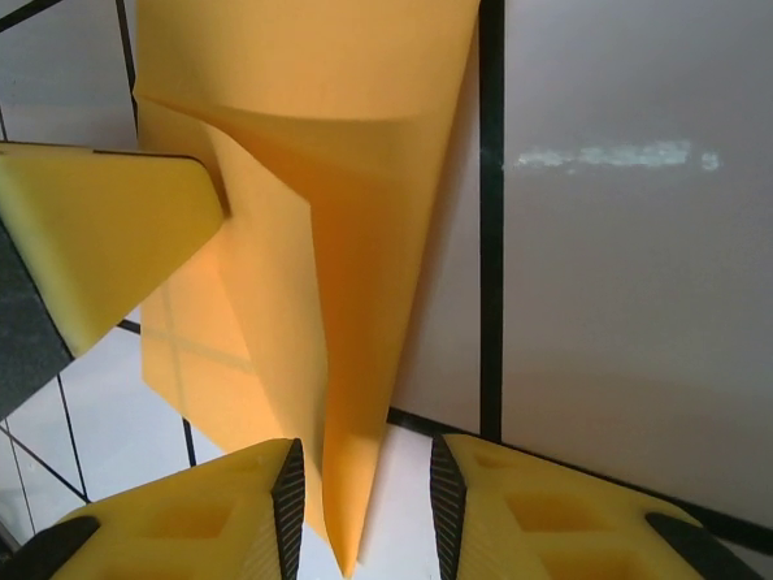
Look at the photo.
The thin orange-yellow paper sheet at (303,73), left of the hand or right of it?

left

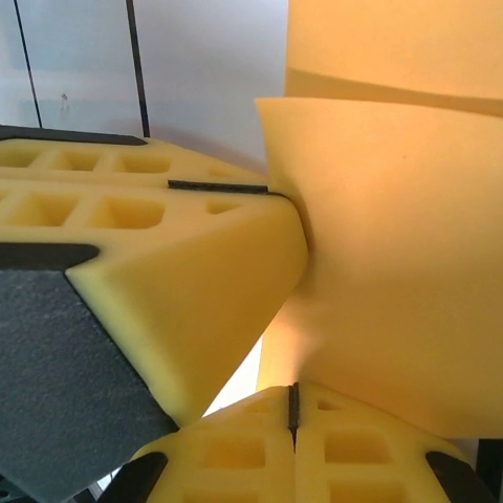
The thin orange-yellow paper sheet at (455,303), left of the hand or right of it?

right

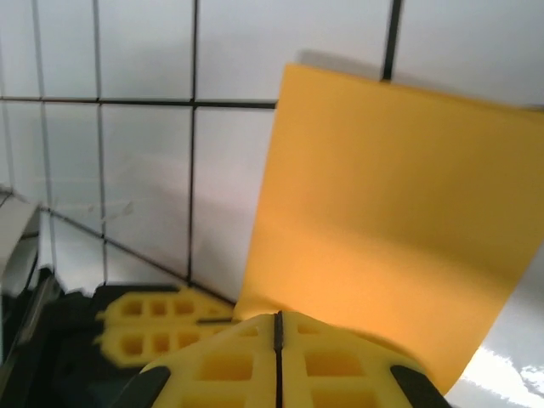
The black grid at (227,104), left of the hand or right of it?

left

